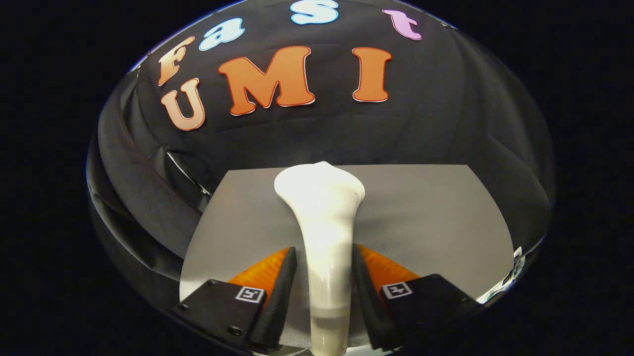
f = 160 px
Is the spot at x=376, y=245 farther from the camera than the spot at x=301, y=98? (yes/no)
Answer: no
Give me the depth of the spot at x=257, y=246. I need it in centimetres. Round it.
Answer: 16 centimetres
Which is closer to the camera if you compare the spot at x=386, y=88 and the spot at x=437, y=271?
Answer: the spot at x=437, y=271
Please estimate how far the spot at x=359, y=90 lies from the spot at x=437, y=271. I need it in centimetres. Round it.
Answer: 78 centimetres
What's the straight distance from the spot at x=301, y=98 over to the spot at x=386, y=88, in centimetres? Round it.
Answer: 42 centimetres
